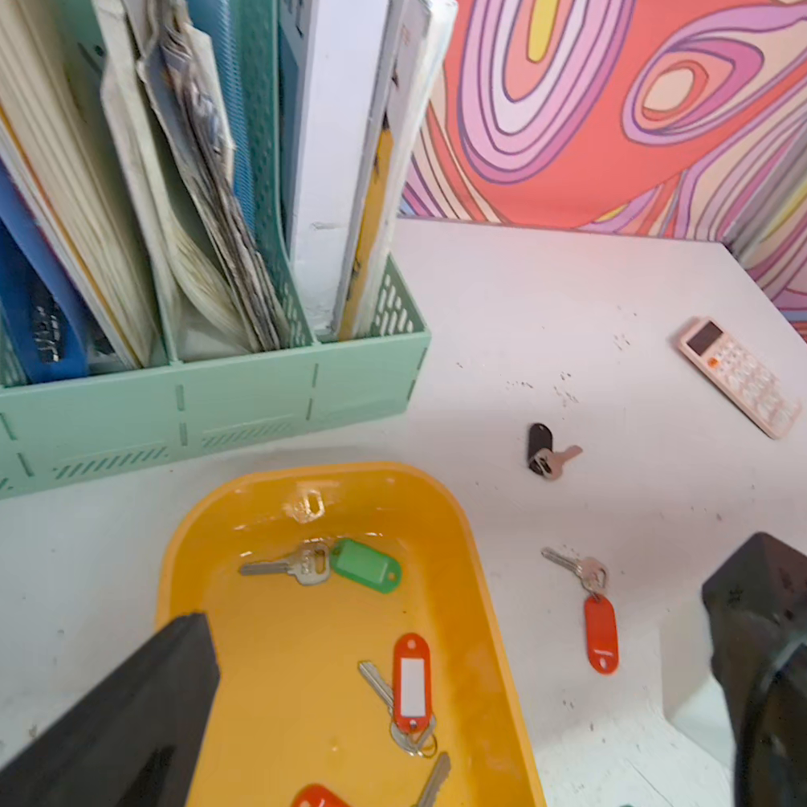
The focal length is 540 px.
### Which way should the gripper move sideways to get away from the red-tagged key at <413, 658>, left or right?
right

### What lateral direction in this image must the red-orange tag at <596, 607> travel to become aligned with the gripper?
left

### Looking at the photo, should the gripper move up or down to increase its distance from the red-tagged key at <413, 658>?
up

